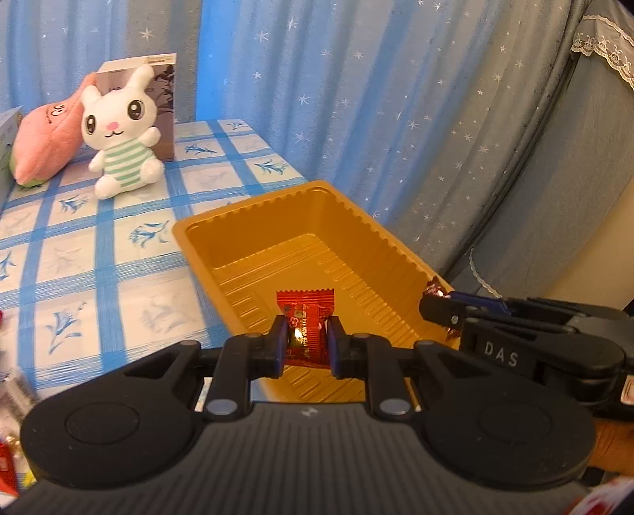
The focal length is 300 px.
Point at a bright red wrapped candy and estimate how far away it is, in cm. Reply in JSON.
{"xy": [305, 317], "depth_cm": 15.2}
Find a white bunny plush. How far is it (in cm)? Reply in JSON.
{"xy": [120, 131], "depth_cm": 32.8}
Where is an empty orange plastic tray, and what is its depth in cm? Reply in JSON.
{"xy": [277, 221], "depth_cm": 36.5}
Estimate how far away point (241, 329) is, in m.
0.216
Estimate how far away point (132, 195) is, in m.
0.391
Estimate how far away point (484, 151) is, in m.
0.911
